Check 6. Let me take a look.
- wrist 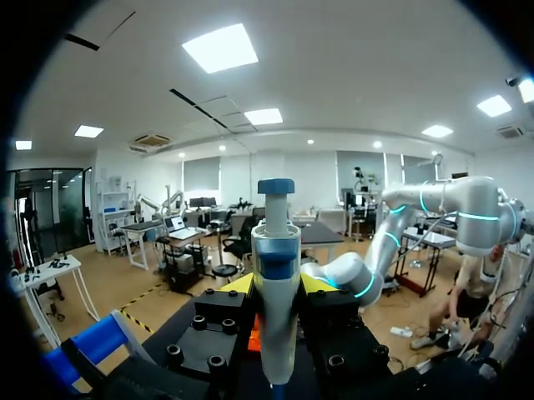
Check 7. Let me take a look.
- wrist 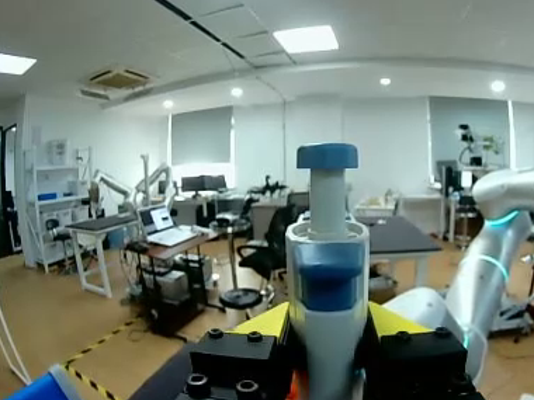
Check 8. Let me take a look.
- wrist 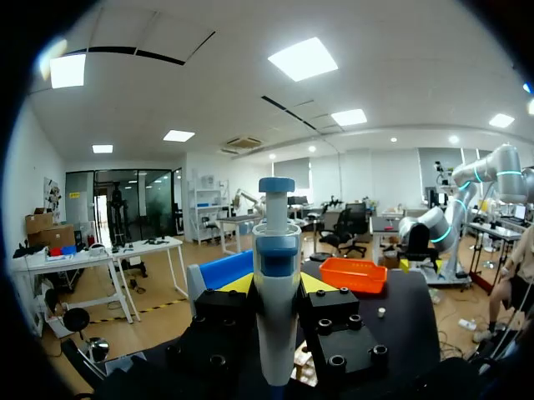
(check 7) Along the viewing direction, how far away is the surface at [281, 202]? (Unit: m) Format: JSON {"result_m": 4.27}
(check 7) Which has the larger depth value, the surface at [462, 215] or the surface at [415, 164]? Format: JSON {"result": "surface at [415, 164]"}
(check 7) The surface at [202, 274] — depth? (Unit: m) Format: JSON {"result_m": 2.67}
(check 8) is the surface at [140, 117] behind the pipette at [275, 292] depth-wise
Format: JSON {"result": true}
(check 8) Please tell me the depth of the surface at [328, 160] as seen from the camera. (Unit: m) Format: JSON {"result_m": 5.43}
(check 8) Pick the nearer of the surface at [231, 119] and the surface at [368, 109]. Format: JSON {"result": "surface at [368, 109]"}
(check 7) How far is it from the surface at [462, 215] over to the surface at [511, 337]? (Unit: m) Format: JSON {"result_m": 2.55}
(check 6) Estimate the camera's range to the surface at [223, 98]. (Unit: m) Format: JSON {"result_m": 2.10}
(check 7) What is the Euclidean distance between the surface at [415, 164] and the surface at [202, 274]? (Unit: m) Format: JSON {"result_m": 3.95}
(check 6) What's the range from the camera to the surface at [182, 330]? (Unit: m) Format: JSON {"result_m": 0.49}
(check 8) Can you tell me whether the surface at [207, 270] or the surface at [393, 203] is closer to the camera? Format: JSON {"result": "surface at [207, 270]"}
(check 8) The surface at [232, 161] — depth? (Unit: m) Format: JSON {"result_m": 5.60}
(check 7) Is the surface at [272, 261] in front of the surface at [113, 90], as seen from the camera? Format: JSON {"result": true}
